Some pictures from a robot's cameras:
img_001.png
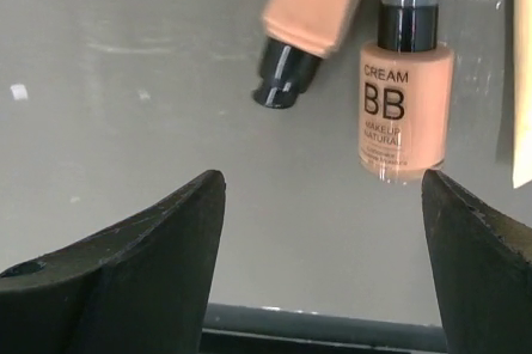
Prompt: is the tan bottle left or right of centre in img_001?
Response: right

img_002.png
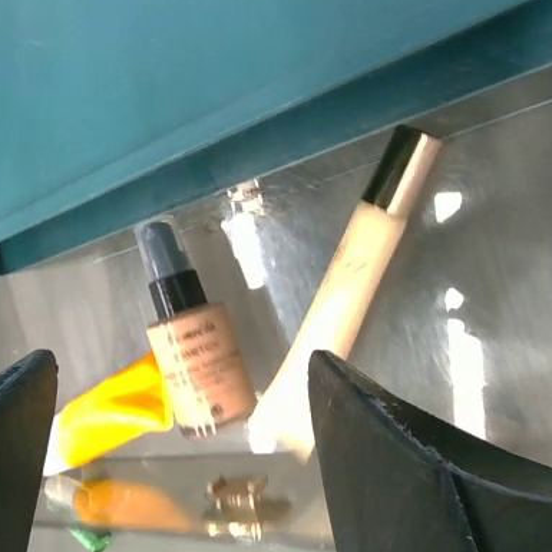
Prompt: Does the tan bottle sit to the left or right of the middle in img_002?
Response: left

